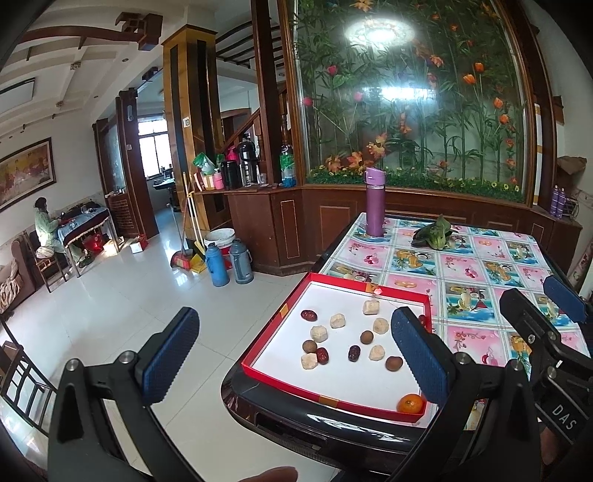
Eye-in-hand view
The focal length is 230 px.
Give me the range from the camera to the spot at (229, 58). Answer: 293.0 cm
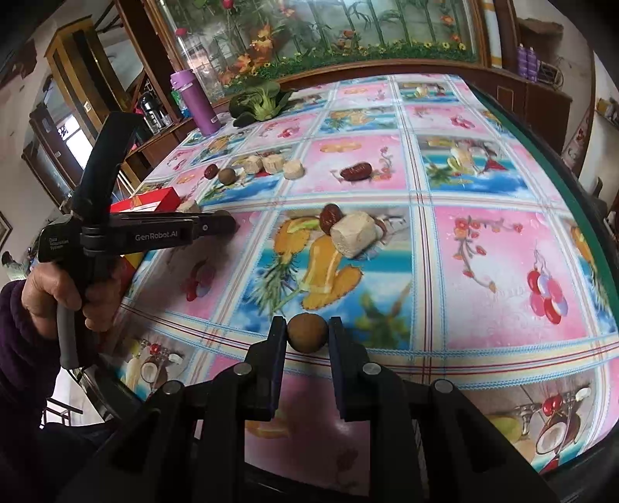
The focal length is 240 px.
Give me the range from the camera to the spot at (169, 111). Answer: 124.5 cm
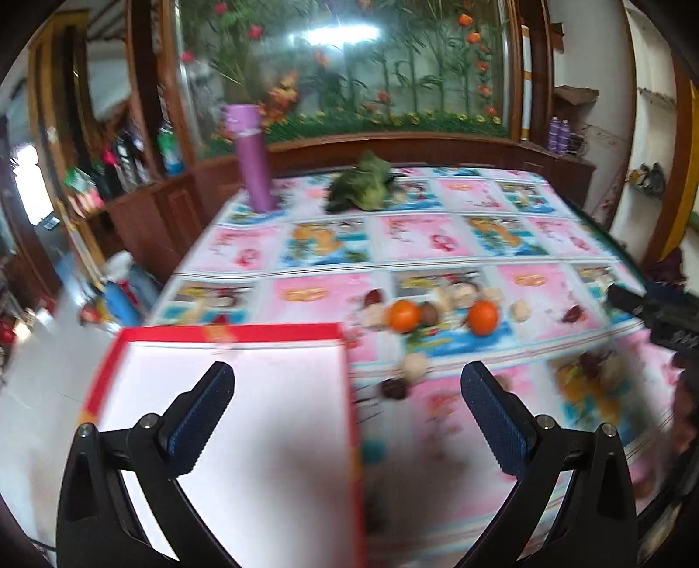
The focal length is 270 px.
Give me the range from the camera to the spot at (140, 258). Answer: 129.9 cm
